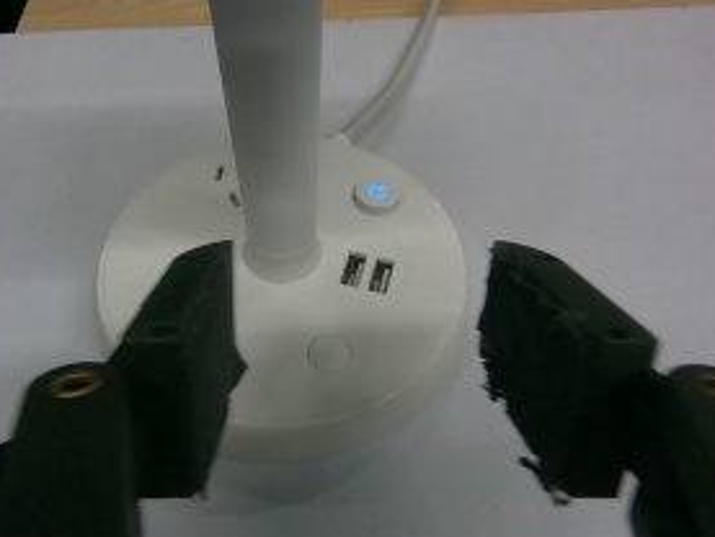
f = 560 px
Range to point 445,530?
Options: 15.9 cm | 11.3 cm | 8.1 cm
15.9 cm
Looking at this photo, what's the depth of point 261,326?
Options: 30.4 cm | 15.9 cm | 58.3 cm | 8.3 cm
15.9 cm
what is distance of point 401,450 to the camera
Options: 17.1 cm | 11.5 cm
17.1 cm
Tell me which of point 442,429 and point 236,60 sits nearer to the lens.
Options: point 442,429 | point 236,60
point 236,60
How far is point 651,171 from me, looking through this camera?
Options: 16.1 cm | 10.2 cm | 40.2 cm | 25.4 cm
25.4 cm
